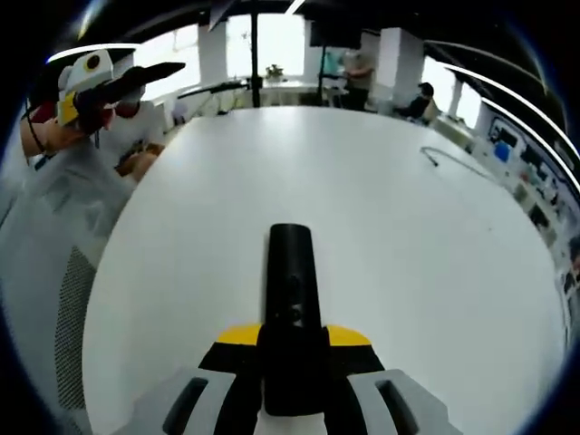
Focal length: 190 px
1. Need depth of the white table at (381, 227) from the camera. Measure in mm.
About 196 millimetres.
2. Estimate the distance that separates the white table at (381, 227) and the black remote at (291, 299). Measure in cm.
Around 13.8 centimetres, point to point.
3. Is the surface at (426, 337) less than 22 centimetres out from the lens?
yes
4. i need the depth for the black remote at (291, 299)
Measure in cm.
11.5 centimetres from the camera.
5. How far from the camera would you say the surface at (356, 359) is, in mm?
Roughly 69 millimetres from the viewpoint.
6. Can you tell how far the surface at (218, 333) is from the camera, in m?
About 0.118 metres from the camera.
